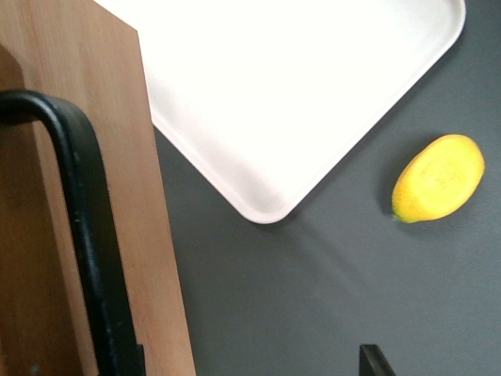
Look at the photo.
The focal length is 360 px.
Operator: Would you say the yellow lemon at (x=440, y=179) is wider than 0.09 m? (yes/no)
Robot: No
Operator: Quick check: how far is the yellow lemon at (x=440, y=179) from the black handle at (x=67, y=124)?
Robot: 0.270 m
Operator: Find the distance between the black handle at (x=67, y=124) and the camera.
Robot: 0.107 m
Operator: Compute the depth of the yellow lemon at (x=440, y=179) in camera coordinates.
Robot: 0.292 m
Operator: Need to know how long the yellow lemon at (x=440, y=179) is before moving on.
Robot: 0.085 m
